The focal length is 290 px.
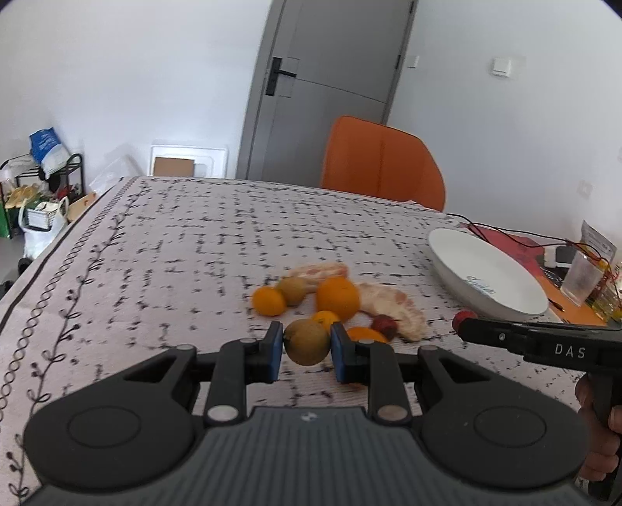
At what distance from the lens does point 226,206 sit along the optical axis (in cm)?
38.8

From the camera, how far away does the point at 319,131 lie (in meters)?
1.632

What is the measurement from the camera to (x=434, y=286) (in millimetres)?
331

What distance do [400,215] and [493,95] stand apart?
951 mm

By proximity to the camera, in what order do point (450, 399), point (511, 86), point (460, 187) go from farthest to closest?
point (460, 187) → point (511, 86) → point (450, 399)

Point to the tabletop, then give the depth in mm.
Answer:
(175, 249), 274 mm

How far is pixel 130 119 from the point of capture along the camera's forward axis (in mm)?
1276

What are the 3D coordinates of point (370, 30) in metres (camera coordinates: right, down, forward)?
(0.379, -1.403, 1.325)

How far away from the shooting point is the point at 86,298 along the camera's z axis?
18.5 cm

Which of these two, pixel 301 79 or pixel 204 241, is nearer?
pixel 204 241

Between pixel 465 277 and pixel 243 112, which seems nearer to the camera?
pixel 465 277

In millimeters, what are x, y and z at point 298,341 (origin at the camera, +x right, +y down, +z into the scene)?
(-5, 38, 131)

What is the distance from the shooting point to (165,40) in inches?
42.92

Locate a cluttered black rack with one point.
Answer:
(43, 183)

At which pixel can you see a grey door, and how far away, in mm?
(327, 90), 1499 mm

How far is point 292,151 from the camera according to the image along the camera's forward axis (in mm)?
1657

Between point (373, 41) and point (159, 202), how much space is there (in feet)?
5.675

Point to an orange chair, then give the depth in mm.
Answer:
[383, 164], 861 mm

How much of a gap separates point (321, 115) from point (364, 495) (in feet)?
5.864

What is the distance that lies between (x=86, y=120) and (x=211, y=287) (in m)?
1.751

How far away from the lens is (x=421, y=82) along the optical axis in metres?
1.340
